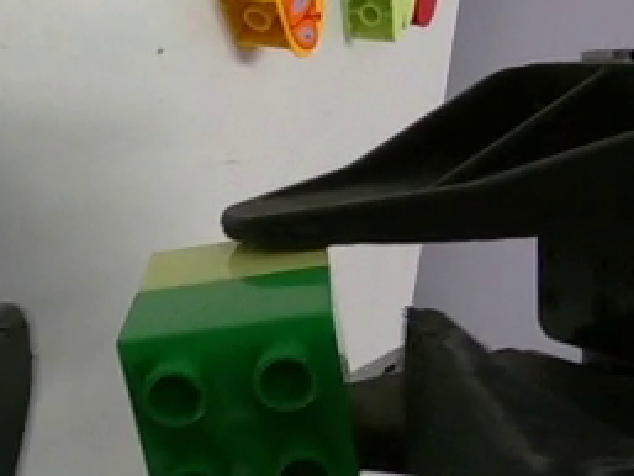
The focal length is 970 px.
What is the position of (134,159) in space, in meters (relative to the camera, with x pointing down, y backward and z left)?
(-0.033, -0.405, 0.077)

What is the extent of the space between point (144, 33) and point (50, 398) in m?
0.153

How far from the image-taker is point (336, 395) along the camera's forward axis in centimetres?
14.1

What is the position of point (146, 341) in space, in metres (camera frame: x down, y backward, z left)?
(0.015, -0.138, 0.024)

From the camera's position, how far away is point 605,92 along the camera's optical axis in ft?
0.607

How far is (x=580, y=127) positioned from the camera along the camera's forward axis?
0.184m

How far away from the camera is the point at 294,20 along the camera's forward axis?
44.9 centimetres

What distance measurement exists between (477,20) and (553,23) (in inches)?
2.51

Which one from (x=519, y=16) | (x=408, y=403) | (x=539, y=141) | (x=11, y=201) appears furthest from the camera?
(x=519, y=16)

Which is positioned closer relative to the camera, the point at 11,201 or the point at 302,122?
the point at 11,201

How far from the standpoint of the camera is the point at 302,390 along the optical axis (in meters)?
0.138

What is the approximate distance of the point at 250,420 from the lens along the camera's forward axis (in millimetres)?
141

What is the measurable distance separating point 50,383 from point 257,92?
19.1 cm

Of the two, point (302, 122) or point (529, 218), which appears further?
point (302, 122)

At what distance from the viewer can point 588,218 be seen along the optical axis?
15.4 cm

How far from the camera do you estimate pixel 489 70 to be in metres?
0.835

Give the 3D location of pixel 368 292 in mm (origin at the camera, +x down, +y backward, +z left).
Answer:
(40, -720, -37)

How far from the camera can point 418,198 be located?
0.158 m

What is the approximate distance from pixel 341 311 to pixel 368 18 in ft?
0.682

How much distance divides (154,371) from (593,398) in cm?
8.4

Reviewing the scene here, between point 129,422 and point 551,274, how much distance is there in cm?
27.6

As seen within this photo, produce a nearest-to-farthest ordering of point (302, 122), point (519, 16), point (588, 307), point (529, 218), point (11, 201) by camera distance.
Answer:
point (529, 218) → point (588, 307) → point (11, 201) → point (302, 122) → point (519, 16)

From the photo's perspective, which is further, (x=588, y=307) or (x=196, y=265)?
(x=588, y=307)
